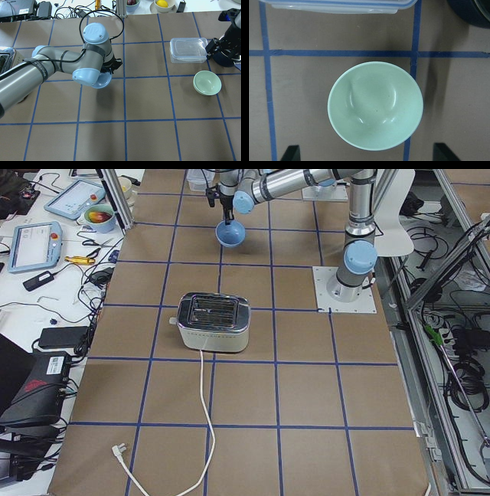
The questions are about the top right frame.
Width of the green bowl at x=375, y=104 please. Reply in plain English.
roughly 13.3 cm
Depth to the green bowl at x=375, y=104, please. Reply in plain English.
Depth: 36.1 cm.
